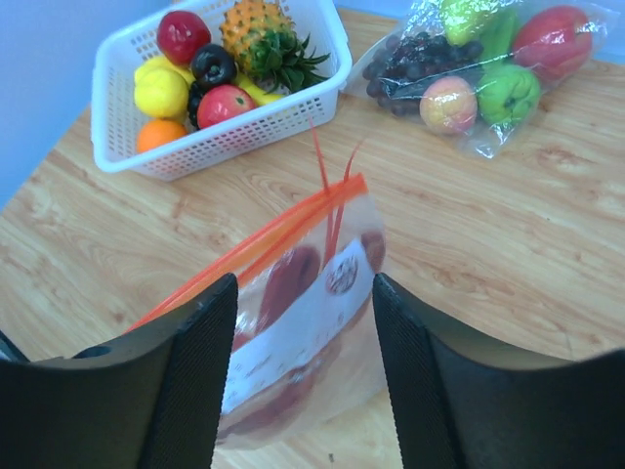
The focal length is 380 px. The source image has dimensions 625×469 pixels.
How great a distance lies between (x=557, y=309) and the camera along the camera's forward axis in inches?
14.94

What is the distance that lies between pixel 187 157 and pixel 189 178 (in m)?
0.064

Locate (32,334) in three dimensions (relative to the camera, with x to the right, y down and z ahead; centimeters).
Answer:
(-39.2, 14.5, 53.1)

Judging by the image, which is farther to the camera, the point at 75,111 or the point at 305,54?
the point at 75,111

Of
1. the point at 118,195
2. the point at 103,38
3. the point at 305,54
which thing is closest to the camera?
the point at 305,54

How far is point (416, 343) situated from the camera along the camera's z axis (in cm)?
9.2

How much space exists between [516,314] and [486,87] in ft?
0.832

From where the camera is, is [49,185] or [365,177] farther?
[49,185]

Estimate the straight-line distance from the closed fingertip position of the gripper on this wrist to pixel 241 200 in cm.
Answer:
39.4

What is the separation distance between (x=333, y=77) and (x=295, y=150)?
131 millimetres

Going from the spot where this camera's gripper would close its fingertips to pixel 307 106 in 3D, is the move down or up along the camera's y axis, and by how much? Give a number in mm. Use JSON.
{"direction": "up", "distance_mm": 178}

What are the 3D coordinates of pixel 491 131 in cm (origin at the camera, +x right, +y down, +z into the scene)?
(21.5, -11.9, 44.0)

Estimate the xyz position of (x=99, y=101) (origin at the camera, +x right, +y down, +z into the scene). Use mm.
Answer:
(-292, -184, 523)

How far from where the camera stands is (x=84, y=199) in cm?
60.6

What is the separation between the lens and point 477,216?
436 millimetres

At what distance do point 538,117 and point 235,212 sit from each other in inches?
15.95

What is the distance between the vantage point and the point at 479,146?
0.449 metres

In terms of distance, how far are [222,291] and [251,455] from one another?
356 millimetres

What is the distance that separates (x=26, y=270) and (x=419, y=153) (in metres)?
0.609

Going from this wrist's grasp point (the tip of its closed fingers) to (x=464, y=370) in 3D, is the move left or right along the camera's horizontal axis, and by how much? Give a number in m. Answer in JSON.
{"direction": "right", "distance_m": 0.027}

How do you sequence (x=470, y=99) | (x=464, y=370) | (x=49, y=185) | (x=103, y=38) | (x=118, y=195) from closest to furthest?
(x=464, y=370) → (x=470, y=99) → (x=118, y=195) → (x=49, y=185) → (x=103, y=38)

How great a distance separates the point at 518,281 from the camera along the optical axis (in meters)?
0.398

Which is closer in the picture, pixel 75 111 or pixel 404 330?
pixel 404 330

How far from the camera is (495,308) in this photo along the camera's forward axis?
1.294 feet

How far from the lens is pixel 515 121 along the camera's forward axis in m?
0.433

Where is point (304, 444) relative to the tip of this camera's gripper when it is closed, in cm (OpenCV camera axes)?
(-0.3, 20.0, 24.3)

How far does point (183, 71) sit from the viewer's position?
1.829ft
